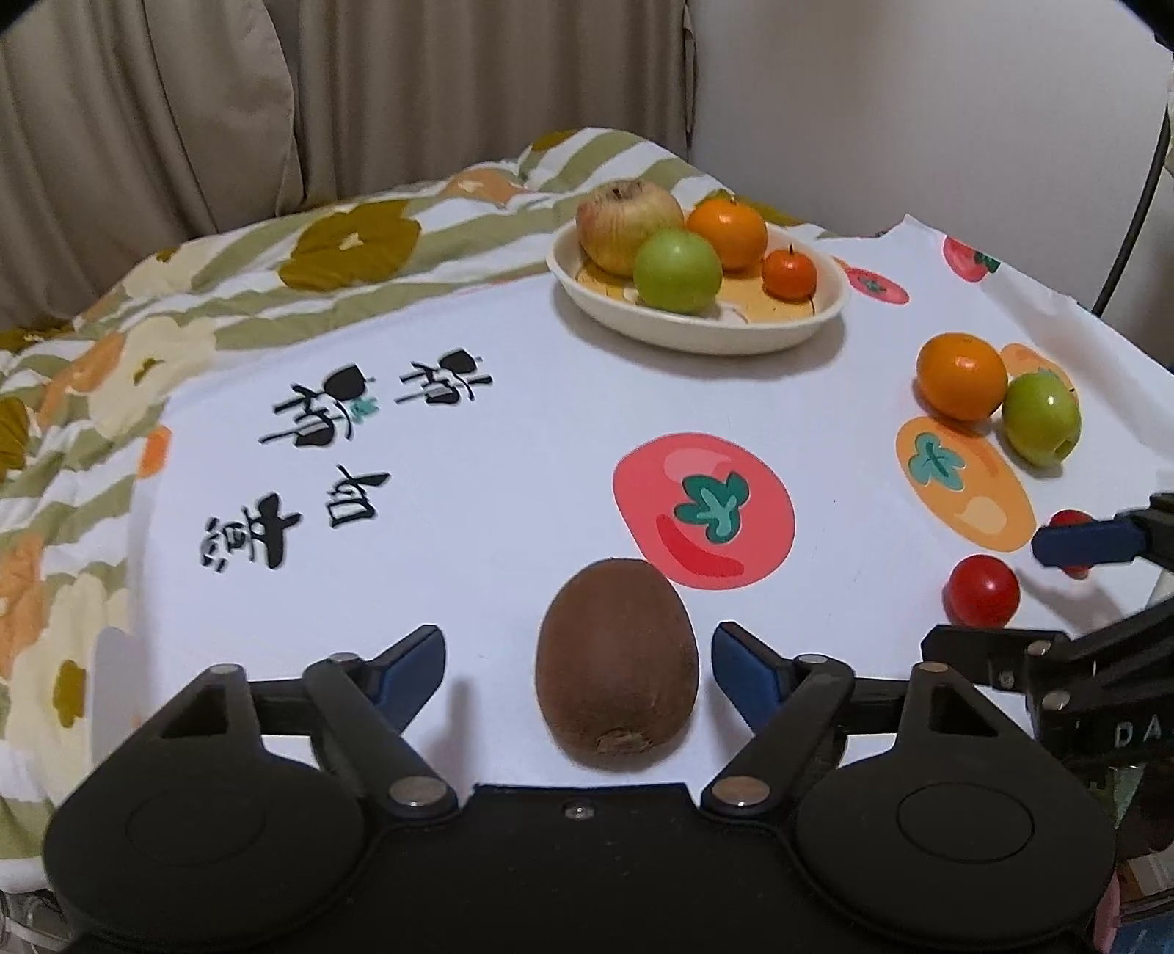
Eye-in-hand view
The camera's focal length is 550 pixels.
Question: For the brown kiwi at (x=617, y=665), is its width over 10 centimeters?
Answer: no

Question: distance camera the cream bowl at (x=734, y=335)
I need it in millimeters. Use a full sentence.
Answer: The cream bowl at (x=734, y=335) has a depth from the camera of 264 millimeters.

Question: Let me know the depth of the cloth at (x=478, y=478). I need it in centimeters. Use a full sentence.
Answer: In camera coordinates, the cloth at (x=478, y=478) has a depth of 23.9 centimeters.

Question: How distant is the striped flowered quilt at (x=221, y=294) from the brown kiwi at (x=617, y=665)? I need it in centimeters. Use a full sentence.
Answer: As the crow flies, the brown kiwi at (x=617, y=665) to the striped flowered quilt at (x=221, y=294) is 96.1 centimeters.

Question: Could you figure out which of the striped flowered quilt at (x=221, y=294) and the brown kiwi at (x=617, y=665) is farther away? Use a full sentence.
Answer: Between the striped flowered quilt at (x=221, y=294) and the brown kiwi at (x=617, y=665), the more distant from the lens is the striped flowered quilt.

